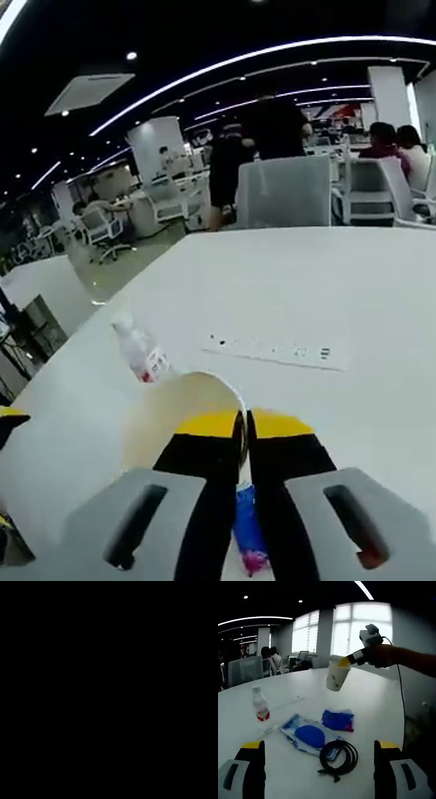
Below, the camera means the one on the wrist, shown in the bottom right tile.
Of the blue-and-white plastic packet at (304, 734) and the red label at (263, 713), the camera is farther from the blue-and-white plastic packet.
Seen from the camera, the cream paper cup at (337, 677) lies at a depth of 0.29 m.
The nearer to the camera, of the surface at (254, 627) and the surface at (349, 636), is the surface at (349, 636).
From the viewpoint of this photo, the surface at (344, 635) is 2.54 m away.
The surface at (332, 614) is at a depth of 2.49 m.
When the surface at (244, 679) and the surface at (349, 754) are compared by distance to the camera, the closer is the surface at (349, 754).
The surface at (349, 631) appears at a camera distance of 2.39 m.
